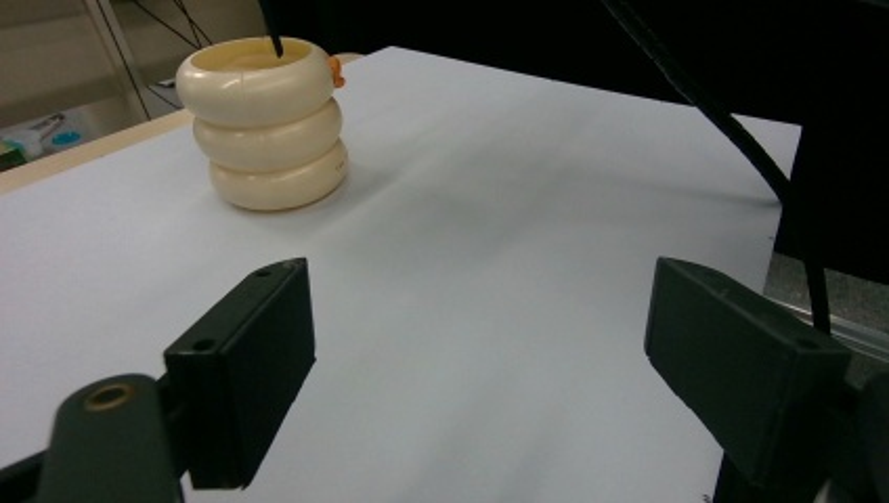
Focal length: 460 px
Prompt: What's the minimum gripper opening that fits around the cream holder at pixel column 256, row 97? (in inches) Round it.
Response: 4 inches

Prompt: If I'm looking through this camera, how far away is the cream holder at pixel column 256, row 97? (in inches) Round it.
Response: 11 inches

